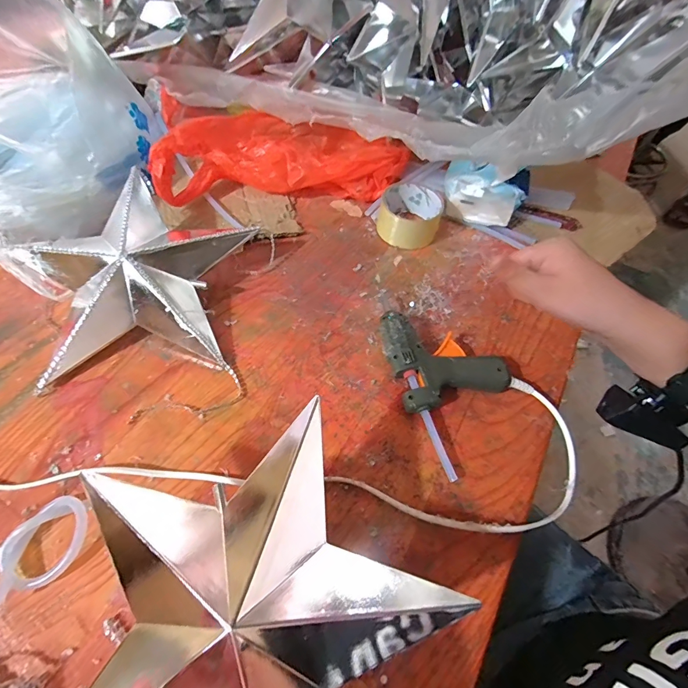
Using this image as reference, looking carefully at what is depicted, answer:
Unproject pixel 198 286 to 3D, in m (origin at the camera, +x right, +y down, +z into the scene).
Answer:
(-0.156, -0.062, 0.390)

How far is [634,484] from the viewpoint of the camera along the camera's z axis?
1056 millimetres

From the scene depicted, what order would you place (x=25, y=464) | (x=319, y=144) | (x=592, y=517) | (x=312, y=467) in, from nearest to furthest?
(x=312, y=467) < (x=25, y=464) < (x=319, y=144) < (x=592, y=517)

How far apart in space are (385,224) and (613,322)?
28.5cm

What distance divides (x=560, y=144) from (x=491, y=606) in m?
0.427

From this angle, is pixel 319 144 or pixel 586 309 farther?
pixel 319 144

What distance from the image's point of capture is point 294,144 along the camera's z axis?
0.503m

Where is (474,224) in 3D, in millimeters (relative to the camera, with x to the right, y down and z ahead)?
(182, -167, 507)

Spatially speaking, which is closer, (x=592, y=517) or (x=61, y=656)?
(x=61, y=656)

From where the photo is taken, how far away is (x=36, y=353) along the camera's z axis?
37.2 cm

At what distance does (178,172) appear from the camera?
0.521m

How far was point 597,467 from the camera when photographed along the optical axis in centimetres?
108.9

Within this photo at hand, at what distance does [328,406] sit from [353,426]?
3.2 centimetres

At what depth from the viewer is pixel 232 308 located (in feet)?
1.351

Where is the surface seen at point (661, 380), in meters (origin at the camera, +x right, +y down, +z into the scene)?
(0.268, 0.031, 0.307)

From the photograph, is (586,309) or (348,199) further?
(348,199)

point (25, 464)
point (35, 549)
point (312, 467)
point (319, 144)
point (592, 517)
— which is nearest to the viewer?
point (312, 467)

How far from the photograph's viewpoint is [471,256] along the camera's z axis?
0.478m

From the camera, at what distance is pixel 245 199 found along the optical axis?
0.511 m

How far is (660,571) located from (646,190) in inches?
63.27

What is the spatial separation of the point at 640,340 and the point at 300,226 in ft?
1.280

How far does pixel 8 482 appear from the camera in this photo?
30.4 centimetres

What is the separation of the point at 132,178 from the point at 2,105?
23.6 cm
